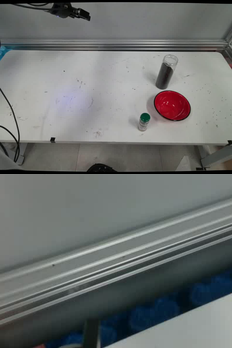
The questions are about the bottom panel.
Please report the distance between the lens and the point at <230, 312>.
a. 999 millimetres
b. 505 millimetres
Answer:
b
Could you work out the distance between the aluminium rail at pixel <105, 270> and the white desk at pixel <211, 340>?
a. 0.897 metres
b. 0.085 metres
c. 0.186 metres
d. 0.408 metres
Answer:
c
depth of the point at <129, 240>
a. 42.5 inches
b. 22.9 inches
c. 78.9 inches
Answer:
b
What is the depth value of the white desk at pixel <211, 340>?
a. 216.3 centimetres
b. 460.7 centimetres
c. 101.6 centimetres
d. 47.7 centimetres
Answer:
d
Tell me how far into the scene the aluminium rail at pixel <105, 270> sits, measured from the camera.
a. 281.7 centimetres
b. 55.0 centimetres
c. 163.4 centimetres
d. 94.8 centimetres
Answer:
b
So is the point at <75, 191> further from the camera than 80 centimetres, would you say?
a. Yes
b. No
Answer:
b
